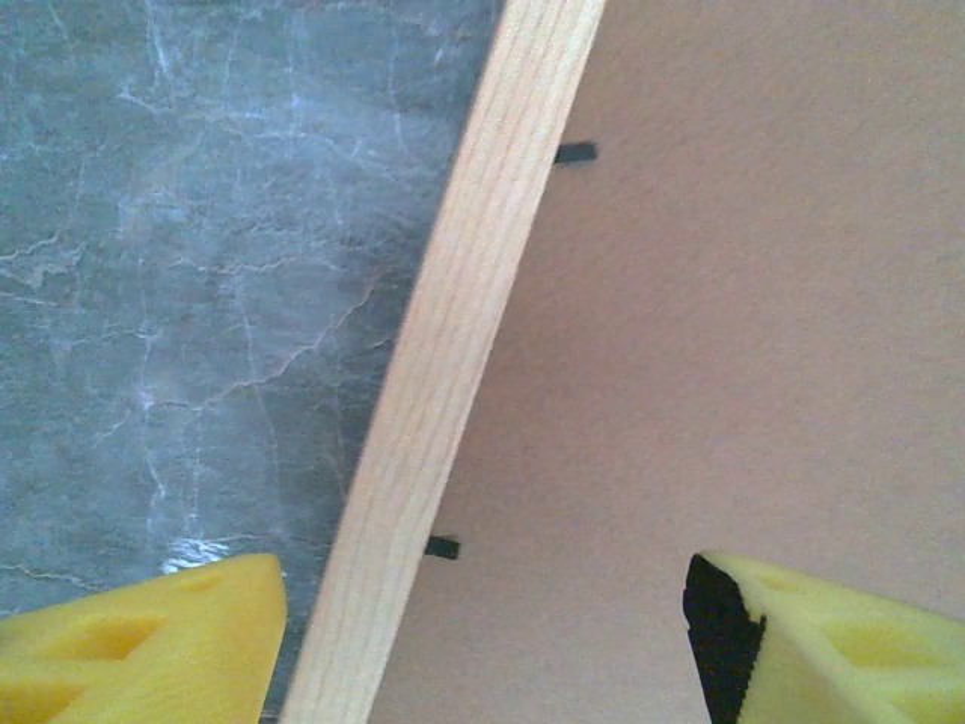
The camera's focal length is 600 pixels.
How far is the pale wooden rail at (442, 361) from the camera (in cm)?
12.1
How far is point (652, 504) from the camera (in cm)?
15.1
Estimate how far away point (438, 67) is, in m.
0.13
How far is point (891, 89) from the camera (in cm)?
14.6
